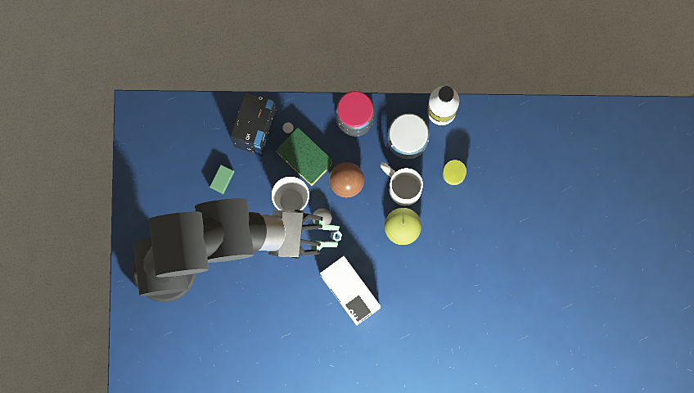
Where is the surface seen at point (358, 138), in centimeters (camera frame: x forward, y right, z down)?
(503.8, 2.4, -11.8)

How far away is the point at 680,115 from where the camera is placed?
16.547 ft

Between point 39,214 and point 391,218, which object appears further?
point 39,214

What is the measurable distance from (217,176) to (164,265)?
564mm

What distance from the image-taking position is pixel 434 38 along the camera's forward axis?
5.87 meters

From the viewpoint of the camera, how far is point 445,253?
5.01m

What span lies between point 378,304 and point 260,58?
112.1 cm

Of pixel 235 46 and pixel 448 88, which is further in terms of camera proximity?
pixel 235 46

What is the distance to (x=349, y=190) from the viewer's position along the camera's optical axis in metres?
4.96

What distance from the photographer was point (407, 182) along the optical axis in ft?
16.48

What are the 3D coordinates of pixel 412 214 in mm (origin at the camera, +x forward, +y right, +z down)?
(4960, 132, 37)

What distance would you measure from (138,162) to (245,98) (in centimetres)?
29.8

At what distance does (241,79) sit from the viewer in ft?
19.21

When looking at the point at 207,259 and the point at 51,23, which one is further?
the point at 51,23

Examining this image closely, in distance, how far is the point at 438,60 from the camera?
586.1 cm

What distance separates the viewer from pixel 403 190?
5.02 meters

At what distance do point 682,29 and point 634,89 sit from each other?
0.616 ft
